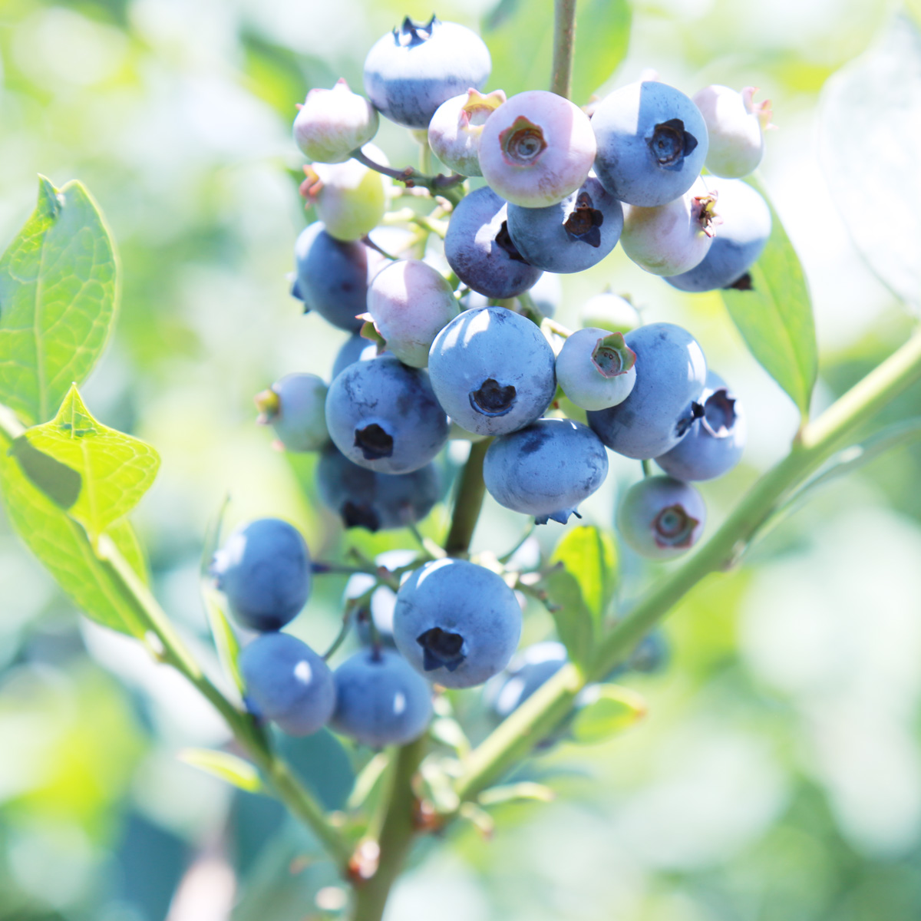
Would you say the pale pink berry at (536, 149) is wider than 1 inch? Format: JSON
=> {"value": false}
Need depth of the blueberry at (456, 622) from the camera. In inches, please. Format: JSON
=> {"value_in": 6.9}
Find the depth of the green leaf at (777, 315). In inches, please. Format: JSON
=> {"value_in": 8.5}
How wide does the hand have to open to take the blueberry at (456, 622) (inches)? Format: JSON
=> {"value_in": 0.6}
